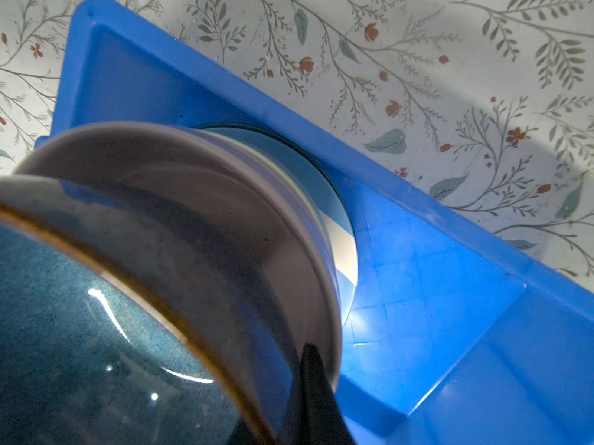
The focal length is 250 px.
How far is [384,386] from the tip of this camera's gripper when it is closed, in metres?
0.223

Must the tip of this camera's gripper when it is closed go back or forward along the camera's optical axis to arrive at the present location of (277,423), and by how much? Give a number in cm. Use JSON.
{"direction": "back", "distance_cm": 3.7}

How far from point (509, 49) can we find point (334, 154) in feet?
0.568

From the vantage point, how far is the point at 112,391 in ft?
0.416

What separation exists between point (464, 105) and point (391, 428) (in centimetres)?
30.7

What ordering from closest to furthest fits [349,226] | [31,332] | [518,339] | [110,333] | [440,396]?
[31,332] < [110,333] < [349,226] < [518,339] < [440,396]

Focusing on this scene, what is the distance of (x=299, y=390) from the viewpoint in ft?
0.240

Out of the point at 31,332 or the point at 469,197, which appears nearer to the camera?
the point at 31,332

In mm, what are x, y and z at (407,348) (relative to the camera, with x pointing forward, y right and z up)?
(250, 107, -115)

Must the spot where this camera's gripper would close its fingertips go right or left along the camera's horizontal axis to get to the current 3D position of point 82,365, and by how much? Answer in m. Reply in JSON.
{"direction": "left", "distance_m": 0.104}

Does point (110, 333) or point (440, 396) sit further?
point (440, 396)

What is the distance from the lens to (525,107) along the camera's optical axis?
0.192 meters

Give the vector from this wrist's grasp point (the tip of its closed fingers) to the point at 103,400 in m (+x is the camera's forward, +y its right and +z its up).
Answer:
(0.029, -0.093, -0.035)

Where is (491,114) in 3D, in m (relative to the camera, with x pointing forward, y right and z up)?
(0.196, 0.151, 0.079)

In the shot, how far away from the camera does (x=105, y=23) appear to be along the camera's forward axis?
11.9cm

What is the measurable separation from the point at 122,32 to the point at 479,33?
0.233m

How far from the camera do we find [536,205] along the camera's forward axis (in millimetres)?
210

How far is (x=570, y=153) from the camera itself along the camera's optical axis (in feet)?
0.647

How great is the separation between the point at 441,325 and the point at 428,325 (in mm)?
11

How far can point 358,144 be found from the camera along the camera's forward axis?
212 mm

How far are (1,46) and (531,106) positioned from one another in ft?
1.513

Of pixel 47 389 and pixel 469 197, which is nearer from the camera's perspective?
pixel 47 389

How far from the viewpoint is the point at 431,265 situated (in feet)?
0.743

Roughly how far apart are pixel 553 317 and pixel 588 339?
0.024m

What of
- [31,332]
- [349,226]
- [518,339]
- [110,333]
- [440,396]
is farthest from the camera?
[440,396]

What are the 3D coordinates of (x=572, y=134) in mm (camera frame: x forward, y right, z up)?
(194, 209, 63)

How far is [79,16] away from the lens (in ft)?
0.392
